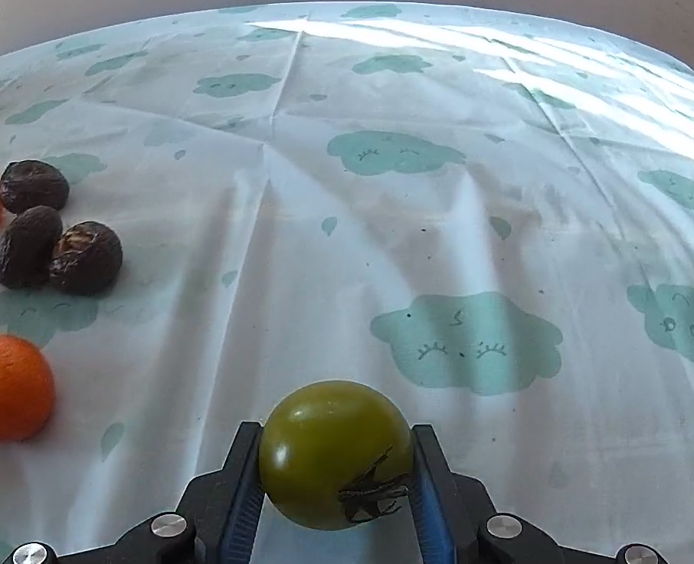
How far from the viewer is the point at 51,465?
4.89 inches

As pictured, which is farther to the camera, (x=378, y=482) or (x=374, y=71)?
(x=374, y=71)

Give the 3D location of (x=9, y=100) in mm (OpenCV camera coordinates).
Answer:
(-339, -193, 364)

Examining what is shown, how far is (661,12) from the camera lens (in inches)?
23.96

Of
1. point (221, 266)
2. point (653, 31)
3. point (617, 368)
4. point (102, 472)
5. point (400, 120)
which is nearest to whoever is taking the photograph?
point (102, 472)

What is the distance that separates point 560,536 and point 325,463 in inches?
3.01

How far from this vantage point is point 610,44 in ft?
1.470

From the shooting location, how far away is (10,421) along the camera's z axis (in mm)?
118

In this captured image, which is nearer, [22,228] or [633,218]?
[22,228]

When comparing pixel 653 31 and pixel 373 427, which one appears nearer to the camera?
pixel 373 427

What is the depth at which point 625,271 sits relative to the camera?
185 mm

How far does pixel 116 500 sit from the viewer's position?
0.118 meters

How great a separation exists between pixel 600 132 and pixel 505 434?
0.790 ft

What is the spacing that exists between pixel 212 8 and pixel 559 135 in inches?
26.16

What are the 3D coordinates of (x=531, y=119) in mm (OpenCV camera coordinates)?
(121, -108, 282)

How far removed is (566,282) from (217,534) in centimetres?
16.3

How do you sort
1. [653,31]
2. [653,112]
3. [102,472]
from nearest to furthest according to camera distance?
[102,472] → [653,112] → [653,31]

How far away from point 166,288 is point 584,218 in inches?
7.62

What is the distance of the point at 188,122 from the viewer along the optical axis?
0.910 ft

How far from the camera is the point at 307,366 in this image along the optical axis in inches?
6.02

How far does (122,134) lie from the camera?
27.4 cm

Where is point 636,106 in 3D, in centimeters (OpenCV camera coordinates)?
(24.0, -14.9, 32.0)

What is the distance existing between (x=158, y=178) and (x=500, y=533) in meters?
0.229
